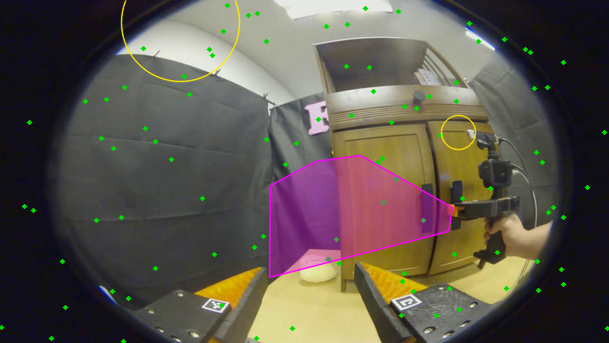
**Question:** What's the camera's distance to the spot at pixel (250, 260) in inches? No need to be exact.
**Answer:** It's 36 in away.

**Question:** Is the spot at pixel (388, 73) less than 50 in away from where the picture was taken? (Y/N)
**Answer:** Y

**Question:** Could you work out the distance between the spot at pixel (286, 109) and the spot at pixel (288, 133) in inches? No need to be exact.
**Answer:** Estimated: 13 in.

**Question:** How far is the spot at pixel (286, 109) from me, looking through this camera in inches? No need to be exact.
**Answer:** 63 in from the camera.

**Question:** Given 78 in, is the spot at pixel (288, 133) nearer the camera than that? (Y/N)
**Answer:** Y

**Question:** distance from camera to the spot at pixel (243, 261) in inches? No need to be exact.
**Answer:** Roughly 34 in.

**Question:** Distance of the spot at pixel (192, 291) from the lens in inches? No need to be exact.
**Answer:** Around 20 in.

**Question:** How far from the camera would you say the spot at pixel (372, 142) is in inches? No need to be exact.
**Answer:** The camera is 17 in from the spot at pixel (372, 142).

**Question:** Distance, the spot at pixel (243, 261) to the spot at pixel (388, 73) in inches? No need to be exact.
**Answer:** About 64 in apart.

